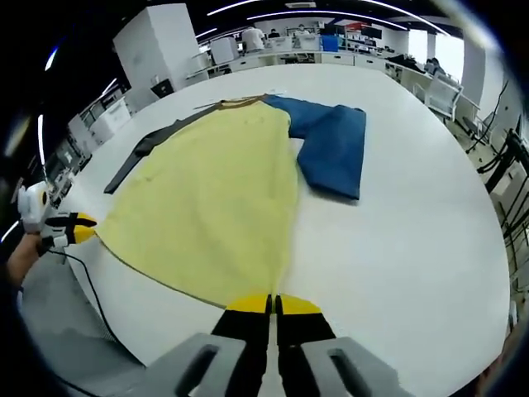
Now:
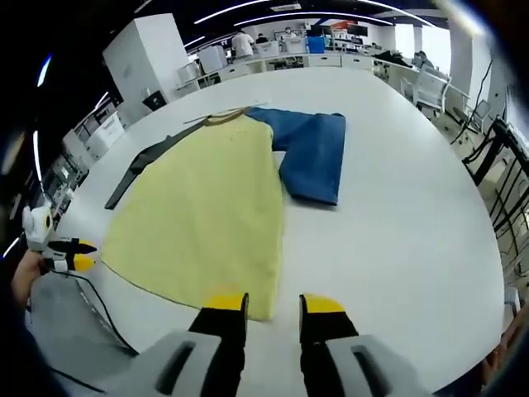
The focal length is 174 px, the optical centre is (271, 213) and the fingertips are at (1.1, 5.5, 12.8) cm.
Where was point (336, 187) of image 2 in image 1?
[358, 180]
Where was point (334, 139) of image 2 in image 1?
[355, 132]
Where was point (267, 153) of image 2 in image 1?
[283, 139]
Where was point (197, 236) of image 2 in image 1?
[202, 222]
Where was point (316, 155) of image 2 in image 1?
[336, 145]
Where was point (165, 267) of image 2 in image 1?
[164, 252]
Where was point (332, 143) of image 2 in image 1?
[353, 136]
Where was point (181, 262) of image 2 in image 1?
[182, 248]
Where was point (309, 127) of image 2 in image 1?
[329, 118]
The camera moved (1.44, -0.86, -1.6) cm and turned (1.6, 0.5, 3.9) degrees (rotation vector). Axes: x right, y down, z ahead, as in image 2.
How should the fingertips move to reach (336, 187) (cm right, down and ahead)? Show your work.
Same point in image 1: (358, 180)
Lens distortion: too large to triangulate
Depth by eye ≈ 19.9 cm
Right of the camera ≈ 7.8 cm
Down from the camera ≈ -3.2 cm
Offset = (right, down, depth) − fingertips = (7.8, -3.2, 19.9) − (1.1, 5.5, 12.8) = (6.7, -8.7, 7.1) cm
Would closing now pinch that exact spot? no
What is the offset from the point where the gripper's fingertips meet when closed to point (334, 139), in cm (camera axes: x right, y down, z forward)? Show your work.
Same point in image 1: (355, 132)
Lens distortion: too large to triangulate
Depth by eye ≈ 23.7 cm
Right of the camera ≈ 9.5 cm
Down from the camera ≈ -11.3 cm
Offset = (right, down, depth) − fingertips = (9.5, -11.3, 23.7) − (1.1, 5.5, 12.8) = (8.4, -16.8, 10.9) cm
Would closing now pinch that exact spot? no
